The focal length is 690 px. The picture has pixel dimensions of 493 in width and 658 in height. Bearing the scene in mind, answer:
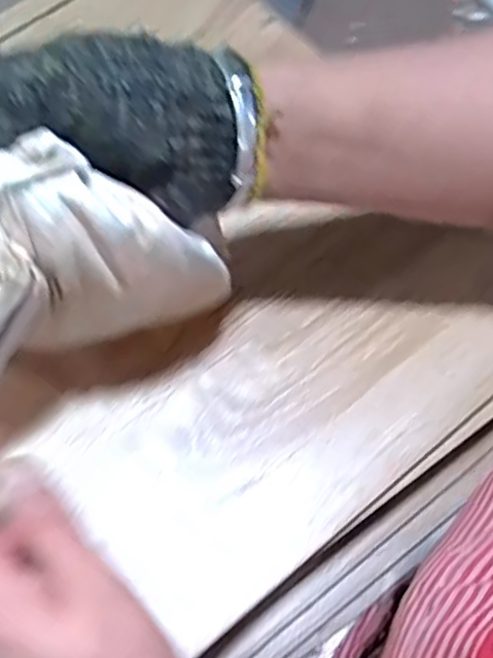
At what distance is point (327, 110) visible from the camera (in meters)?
0.30

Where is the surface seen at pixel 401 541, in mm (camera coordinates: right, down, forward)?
(96, 136, 433)

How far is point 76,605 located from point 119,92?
0.594ft

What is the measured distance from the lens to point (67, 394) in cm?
35.6

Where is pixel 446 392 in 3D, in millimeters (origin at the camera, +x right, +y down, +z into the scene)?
(108, 39, 396)

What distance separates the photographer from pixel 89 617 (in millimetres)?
220

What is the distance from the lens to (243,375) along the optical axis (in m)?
0.39

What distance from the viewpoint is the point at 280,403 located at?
383 mm

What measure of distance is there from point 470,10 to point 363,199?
1.475 ft

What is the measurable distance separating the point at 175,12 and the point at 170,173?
27.8cm

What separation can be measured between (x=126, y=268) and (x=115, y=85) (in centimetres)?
6.4

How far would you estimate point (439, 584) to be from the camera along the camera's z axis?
0.845 ft

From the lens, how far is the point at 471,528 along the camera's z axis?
0.915 ft

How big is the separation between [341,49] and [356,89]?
15.53 inches

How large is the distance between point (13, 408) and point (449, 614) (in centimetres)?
23.5

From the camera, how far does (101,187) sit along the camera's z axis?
26.9 cm

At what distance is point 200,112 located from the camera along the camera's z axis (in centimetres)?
27.7

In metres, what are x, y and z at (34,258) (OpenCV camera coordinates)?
(-0.081, -0.025, 0.262)
